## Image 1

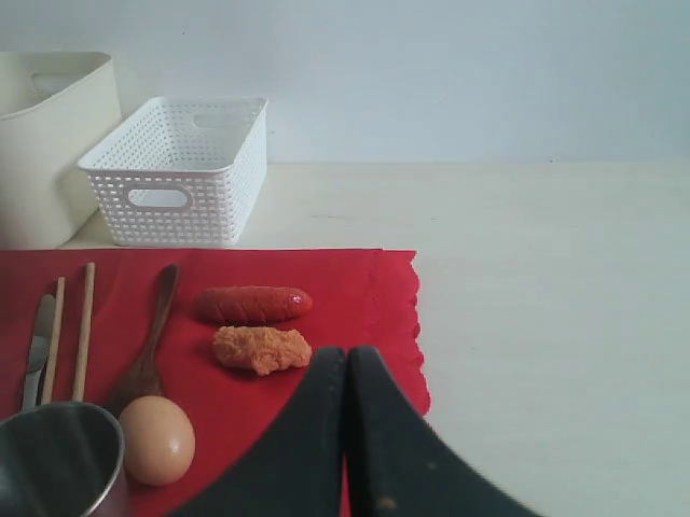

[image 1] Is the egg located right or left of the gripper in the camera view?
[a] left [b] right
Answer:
a
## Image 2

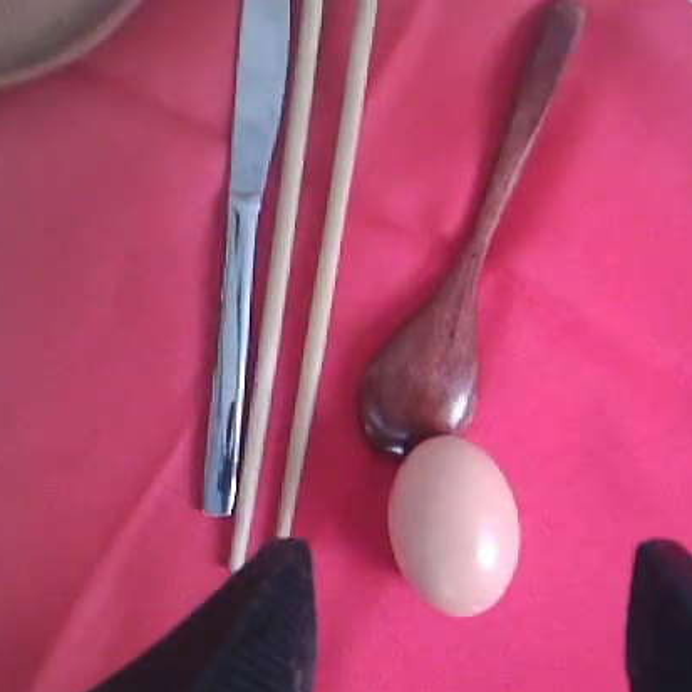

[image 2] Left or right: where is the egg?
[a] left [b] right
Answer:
b
